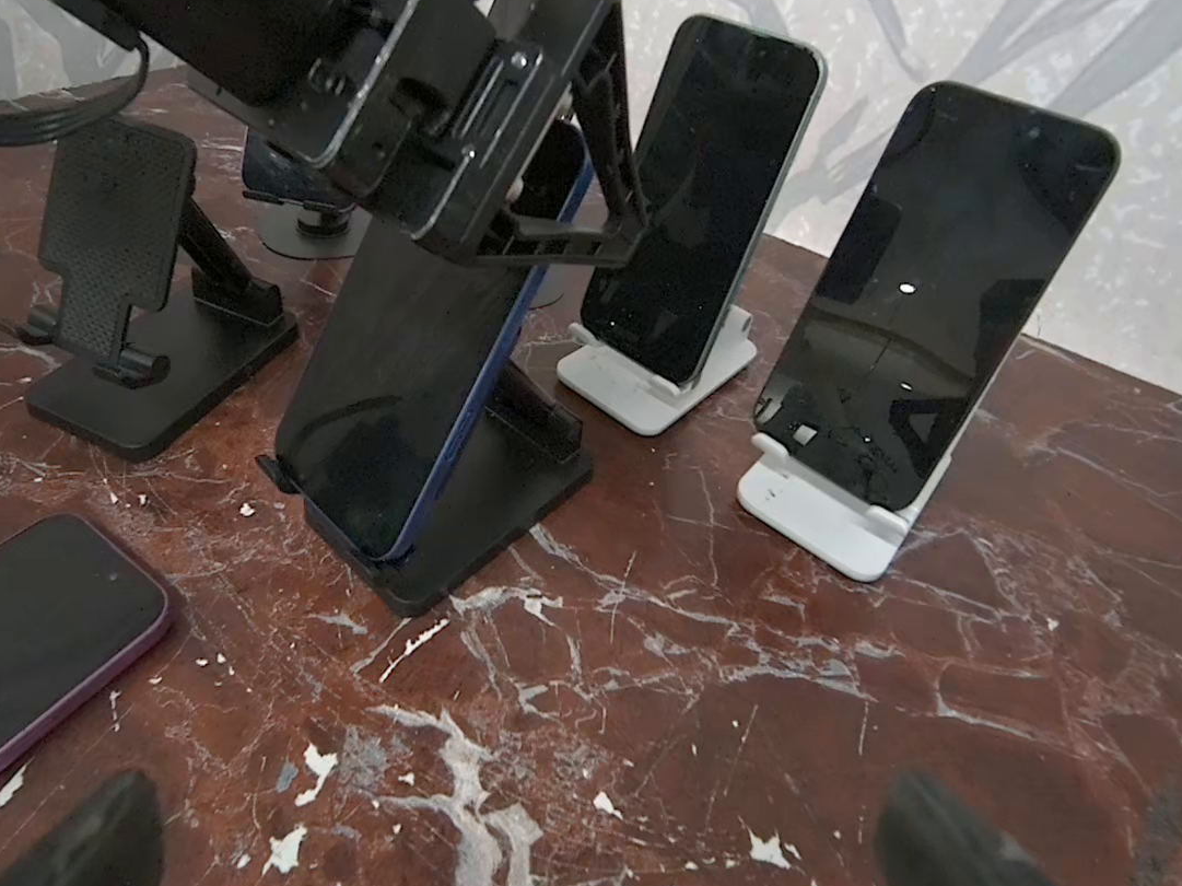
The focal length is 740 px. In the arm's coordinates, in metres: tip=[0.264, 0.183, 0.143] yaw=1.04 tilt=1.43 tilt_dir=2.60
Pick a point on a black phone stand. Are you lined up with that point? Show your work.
Black phone stand: at (148, 374)
Going straight down, the gripper lands: below the image
Offset right in the image: about -0.148 m
Offset up in the image: about 0.204 m
Image right, in the arm's axes = (cos(yaw), sin(yaw)) = (cos(1.04), sin(1.04)) = (0.506, 0.862)
Image up, in the arm's axes = (-sin(yaw), cos(yaw)) = (-0.862, 0.506)
Move = offset right * image right + offset up * image up = -0.148 * (0.506, 0.862) + 0.204 * (-0.862, 0.506) = (-0.251, -0.024) m
New position = tip + move = (0.264, 0.183) + (-0.251, -0.024) = (0.013, 0.159) m
Length of the move = sqrt((-0.251)^2 + (-0.024)^2) = 0.252 m
Lined up (within 0.02 m)? 0.252 >= 0.02, so no
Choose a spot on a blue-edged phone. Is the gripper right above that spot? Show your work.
Blue-edged phone: at (424, 325)
Going straight down, the gripper lands: below the image
Offset right in the image: about -0.030 m
Offset up in the image: about 0.163 m
Image right, in the arm's axes = (cos(yaw), sin(yaw)) = (cos(1.04), sin(1.04)) = (0.506, 0.862)
Image up, in the arm's axes = (-sin(yaw), cos(yaw)) = (-0.862, 0.506)
Move = offset right * image right + offset up * image up = -0.030 * (0.506, 0.862) + 0.163 * (-0.862, 0.506) = (-0.156, 0.057) m
New position = tip + move = (0.264, 0.183) + (-0.156, 0.057) = (0.108, 0.240) m
Length of the move = sqrt((-0.156)^2 + 0.057^2) = 0.166 m
Lined up (within 0.02 m)? 0.166 >= 0.02, so no
